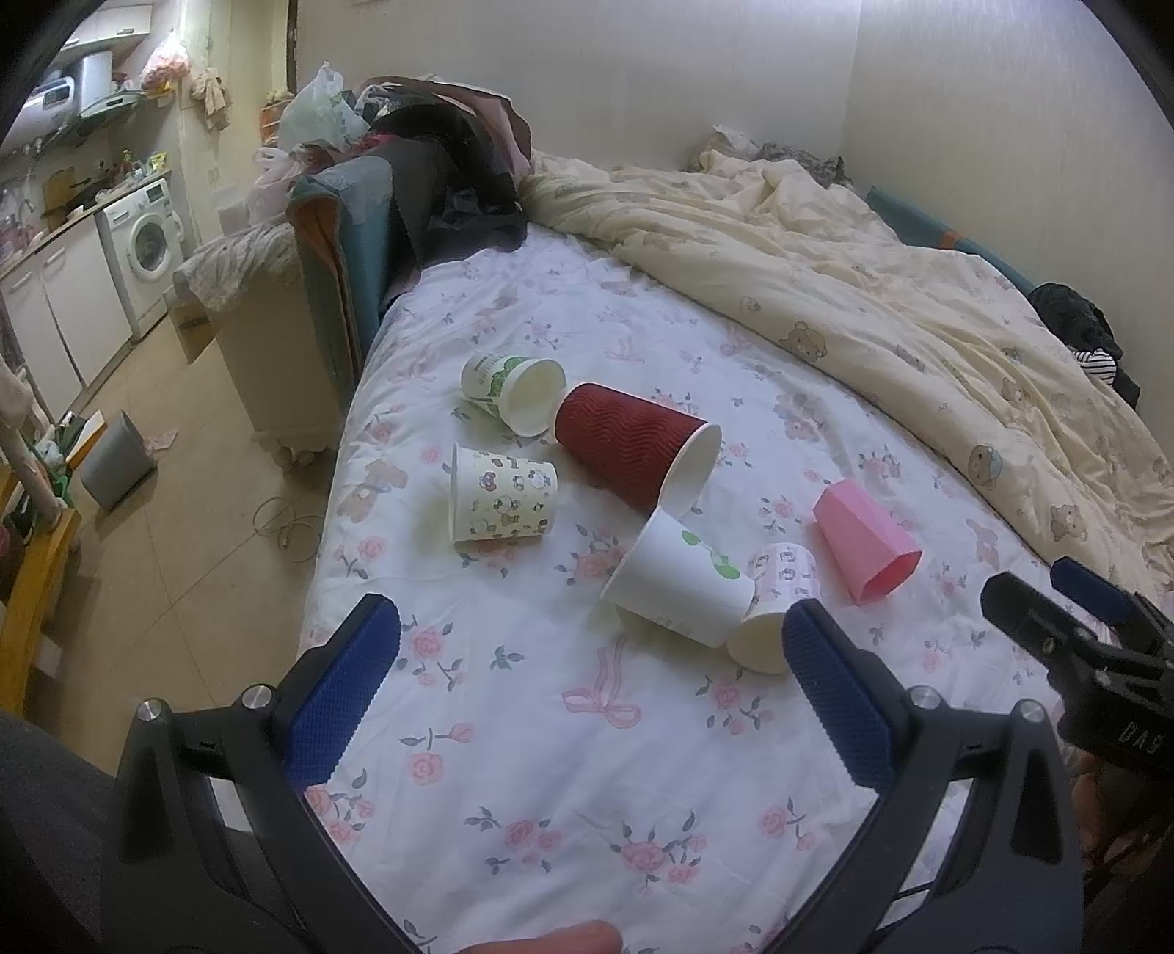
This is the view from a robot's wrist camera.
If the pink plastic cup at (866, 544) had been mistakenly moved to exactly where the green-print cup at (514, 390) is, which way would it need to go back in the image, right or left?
Right.
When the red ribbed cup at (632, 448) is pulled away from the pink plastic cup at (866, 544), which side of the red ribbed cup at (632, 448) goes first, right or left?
Left.
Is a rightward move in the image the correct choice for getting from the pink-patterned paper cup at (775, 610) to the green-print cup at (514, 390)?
No.
